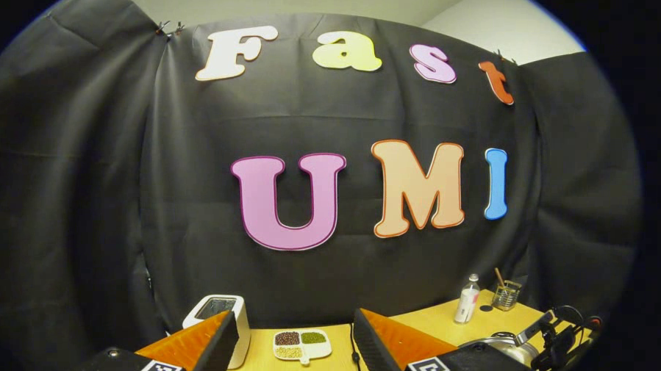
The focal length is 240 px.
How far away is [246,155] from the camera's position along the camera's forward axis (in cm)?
60.7

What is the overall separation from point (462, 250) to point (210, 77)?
1052mm

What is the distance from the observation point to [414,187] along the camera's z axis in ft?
2.130

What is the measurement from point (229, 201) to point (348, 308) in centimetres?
51.5

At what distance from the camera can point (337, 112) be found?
63.8 cm

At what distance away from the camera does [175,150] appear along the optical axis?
581mm

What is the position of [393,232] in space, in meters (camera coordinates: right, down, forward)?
(0.184, 0.148, 0.644)

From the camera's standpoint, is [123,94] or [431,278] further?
[431,278]

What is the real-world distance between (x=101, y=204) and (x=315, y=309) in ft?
2.306

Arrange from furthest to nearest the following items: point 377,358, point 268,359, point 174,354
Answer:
1. point 268,359
2. point 377,358
3. point 174,354

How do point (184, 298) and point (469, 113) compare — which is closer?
point (184, 298)

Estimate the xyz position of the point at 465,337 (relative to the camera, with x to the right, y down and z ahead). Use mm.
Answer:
(415, 465, 450)

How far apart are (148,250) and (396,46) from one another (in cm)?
114.1

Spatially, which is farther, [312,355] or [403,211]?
[403,211]

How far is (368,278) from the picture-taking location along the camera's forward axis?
2.106ft

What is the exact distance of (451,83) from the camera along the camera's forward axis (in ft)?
2.302

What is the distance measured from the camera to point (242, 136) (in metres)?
0.607

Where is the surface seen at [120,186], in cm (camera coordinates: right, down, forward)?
(-57.2, -1.5, 45.5)

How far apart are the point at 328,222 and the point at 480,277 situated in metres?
0.660

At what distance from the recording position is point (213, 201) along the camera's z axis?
59.3 centimetres

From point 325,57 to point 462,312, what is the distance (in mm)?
982

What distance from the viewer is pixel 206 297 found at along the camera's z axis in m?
0.485

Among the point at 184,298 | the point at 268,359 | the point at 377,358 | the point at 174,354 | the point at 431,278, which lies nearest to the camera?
the point at 174,354
